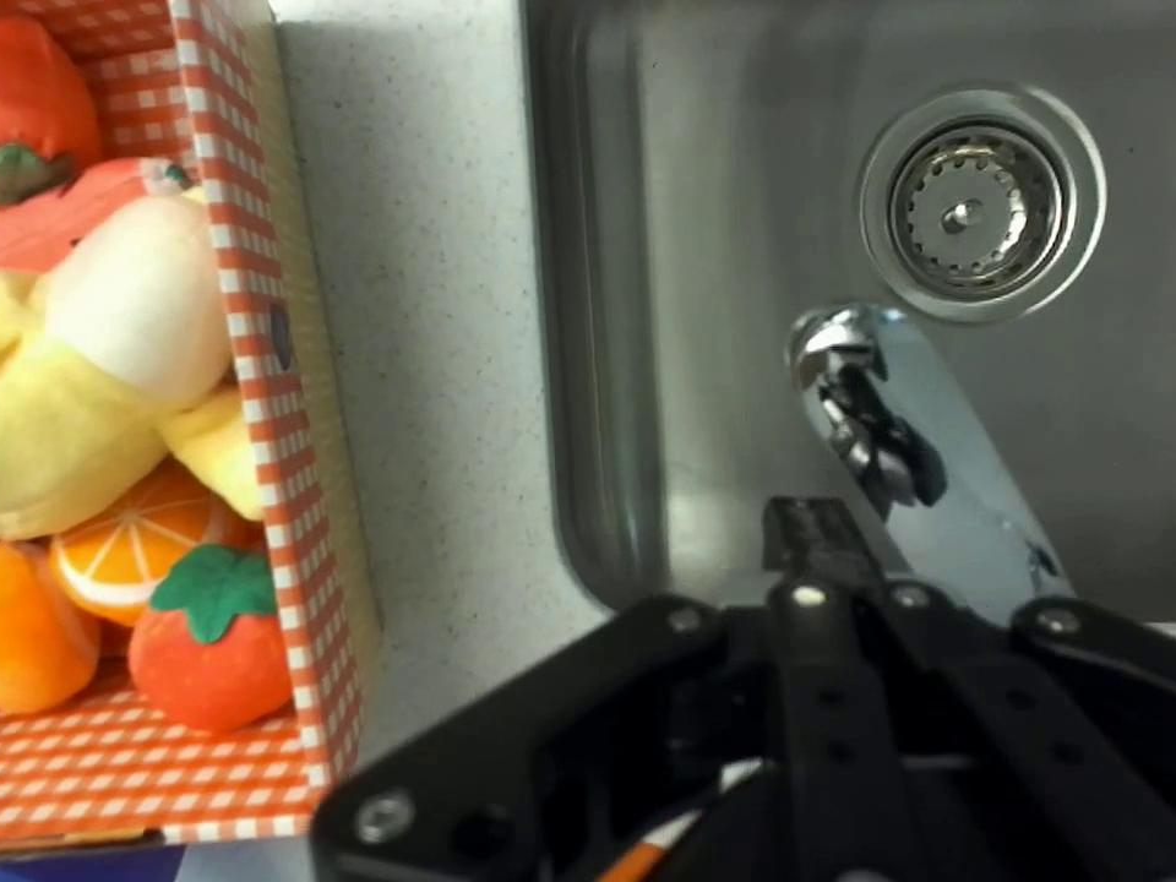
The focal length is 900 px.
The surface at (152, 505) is 48mm above the countertop.
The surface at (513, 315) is 0mm above the countertop.
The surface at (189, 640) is 82mm above the countertop.
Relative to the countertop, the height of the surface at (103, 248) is 84mm.
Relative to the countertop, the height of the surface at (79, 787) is 82mm.
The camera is 310mm above the countertop.
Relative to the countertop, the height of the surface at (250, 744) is 70mm.
